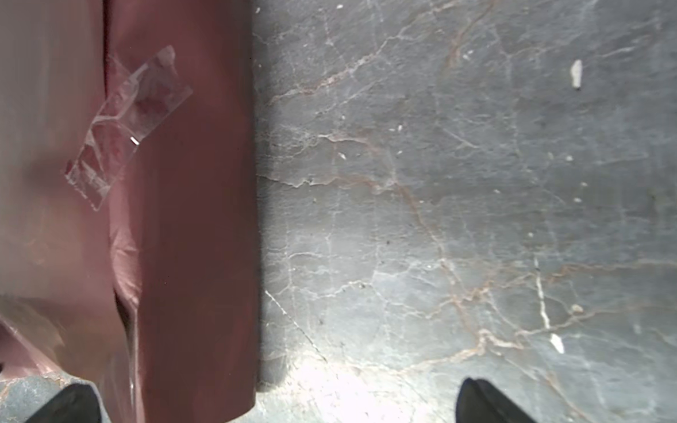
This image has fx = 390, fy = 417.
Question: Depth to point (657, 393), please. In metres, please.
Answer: Approx. 0.148 m

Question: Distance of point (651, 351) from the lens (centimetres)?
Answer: Approx. 14.8 cm

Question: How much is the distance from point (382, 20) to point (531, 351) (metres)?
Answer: Approx. 0.137 m

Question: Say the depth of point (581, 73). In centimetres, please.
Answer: Approx. 14.9 cm

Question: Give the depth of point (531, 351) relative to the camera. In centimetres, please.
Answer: Approx. 16.0 cm

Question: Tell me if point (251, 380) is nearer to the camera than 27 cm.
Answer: Yes

